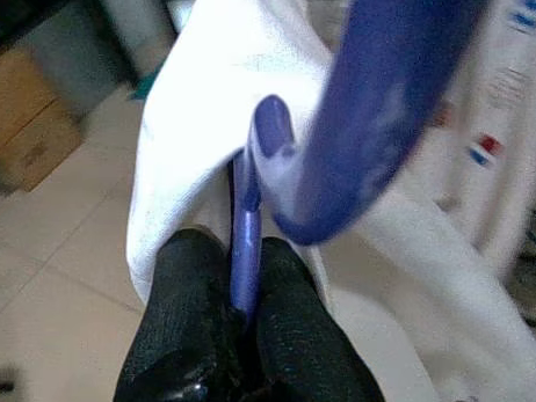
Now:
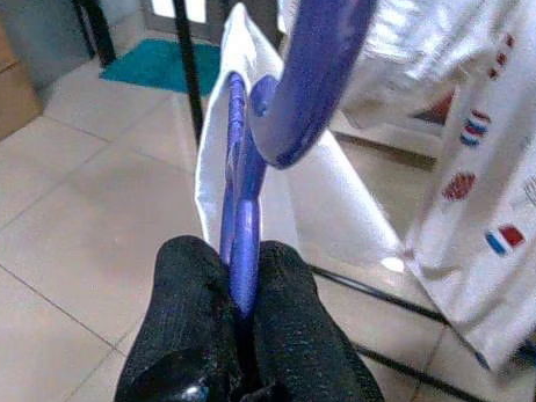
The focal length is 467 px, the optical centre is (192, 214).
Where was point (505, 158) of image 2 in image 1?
[467, 72]
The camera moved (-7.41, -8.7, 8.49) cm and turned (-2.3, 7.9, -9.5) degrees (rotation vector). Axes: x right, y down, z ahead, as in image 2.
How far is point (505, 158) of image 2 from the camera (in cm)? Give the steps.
Same point in image 1: (467, 72)
Lens distortion: small
Without the rotation = (467, 72) rotated by (2.3, -7.9, 9.5) degrees = (408, 102)
Shift in x = 408 - 505 = -97 px
Pixels from centre = 408 - 192 = 216 px
Depth = (focal length × move right - pixels from centre × move ahead) / shift = (467 × (-7.41) - 216 × 8.49) / (-97) = (-3460.47 - 1833.84) / (-97) = -5294.31 / (-97) = 54.6 cm
